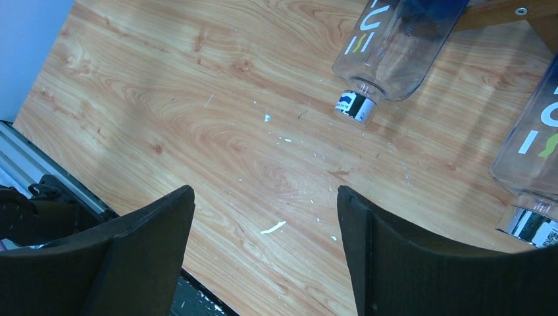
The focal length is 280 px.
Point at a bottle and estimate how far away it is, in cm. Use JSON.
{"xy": [403, 27], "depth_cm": 22.2}
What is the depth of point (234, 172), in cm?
36.6
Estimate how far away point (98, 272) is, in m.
0.070
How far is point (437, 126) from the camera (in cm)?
29.5
